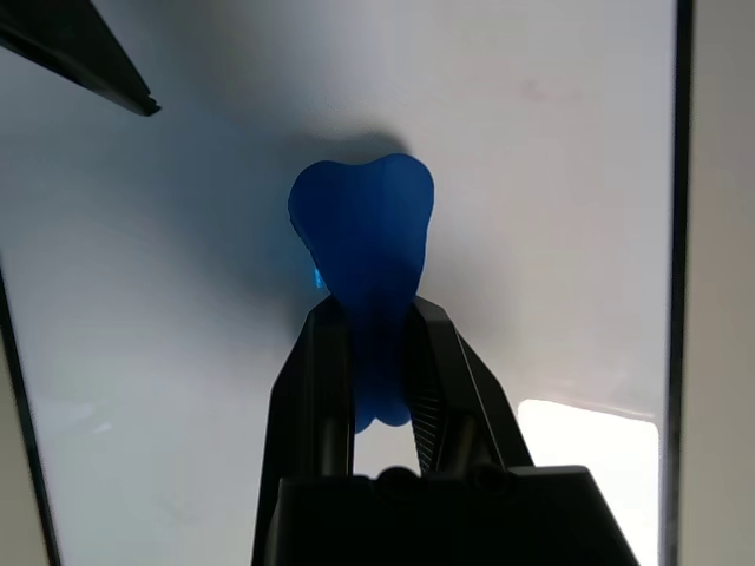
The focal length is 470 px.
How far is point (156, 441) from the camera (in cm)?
16.7
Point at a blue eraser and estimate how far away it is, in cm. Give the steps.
Pixel: (360, 252)
Opposite edges: (357, 166), (384, 423)
Size in pixels = √((384 − 357)² + (423 − 166)²) = 258 px
Physical size ≈ 7.3 cm
Distance from the camera = focal length × physical size / size in pixels = 470 × 7.3 / 258 = 13.3 cm
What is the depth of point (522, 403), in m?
0.178
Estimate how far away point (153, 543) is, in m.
0.180
